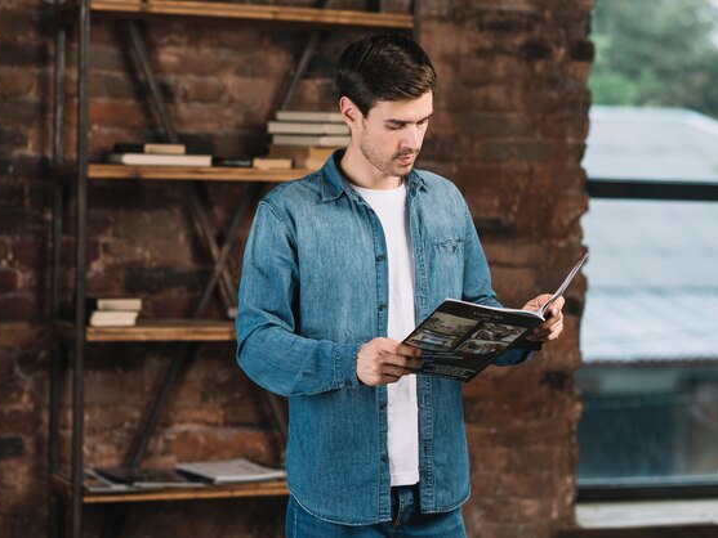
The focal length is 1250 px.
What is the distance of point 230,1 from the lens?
372 centimetres

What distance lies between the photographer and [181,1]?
3.43 metres

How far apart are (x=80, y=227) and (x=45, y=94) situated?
0.48 metres

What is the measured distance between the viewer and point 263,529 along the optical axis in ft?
12.7

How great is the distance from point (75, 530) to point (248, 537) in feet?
2.07

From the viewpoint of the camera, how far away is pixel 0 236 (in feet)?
11.8

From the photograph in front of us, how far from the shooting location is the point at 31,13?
3.59m

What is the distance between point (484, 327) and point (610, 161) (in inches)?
89.9

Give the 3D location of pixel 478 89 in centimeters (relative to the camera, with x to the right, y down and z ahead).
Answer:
(38, -57, 393)

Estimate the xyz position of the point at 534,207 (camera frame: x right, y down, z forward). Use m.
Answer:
(0.56, -0.20, 3.99)

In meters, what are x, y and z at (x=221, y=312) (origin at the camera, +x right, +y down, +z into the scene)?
(-0.42, 0.13, 3.78)

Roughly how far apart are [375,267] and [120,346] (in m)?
1.52

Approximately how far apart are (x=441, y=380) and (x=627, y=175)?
2.06m

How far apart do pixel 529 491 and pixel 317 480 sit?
1779 mm

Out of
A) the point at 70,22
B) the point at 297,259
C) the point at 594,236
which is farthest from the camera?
the point at 594,236

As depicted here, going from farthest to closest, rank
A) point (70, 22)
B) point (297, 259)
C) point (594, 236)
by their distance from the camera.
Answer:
point (594, 236), point (70, 22), point (297, 259)

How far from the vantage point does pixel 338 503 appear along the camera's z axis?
2.40 meters

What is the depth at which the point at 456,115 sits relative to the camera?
391 centimetres

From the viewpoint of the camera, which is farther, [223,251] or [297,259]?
[223,251]

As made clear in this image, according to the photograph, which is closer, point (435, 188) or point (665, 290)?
point (435, 188)

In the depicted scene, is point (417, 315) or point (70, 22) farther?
point (70, 22)

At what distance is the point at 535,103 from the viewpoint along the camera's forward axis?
3988 mm

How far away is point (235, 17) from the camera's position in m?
3.49
